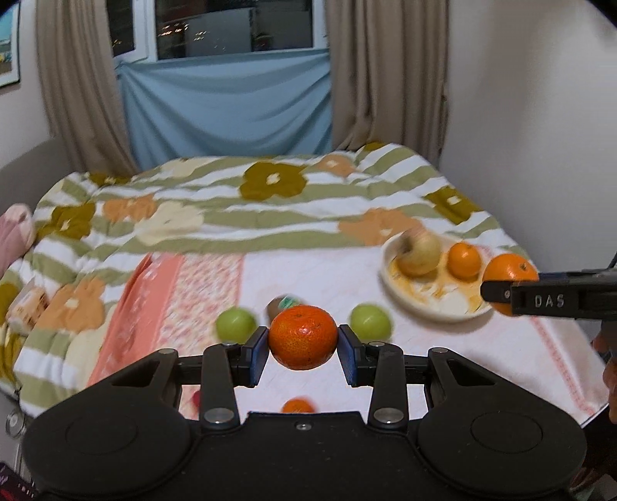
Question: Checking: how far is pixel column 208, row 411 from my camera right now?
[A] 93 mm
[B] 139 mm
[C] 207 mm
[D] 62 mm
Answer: [D] 62 mm

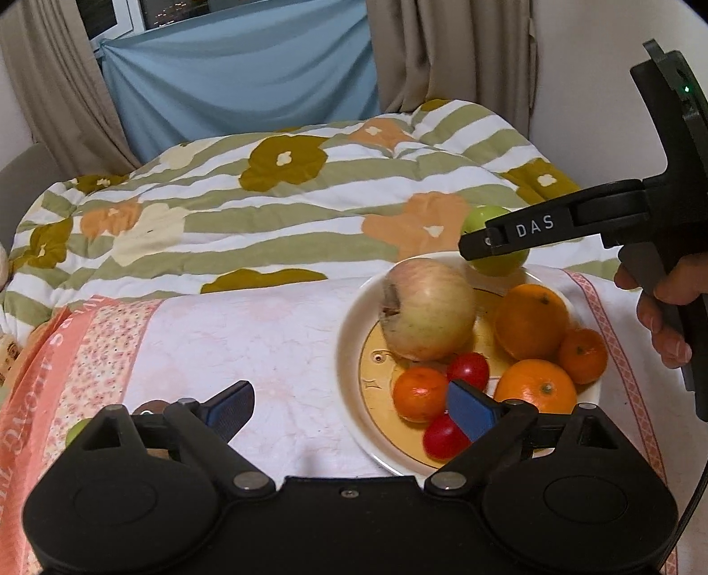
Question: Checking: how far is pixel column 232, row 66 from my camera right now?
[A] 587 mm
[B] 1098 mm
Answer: [B] 1098 mm

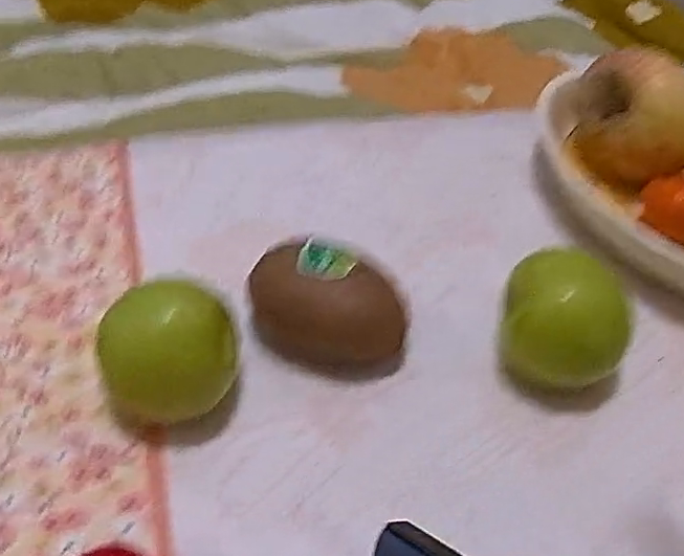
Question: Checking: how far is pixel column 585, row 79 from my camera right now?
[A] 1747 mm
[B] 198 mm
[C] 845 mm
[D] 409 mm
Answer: [D] 409 mm

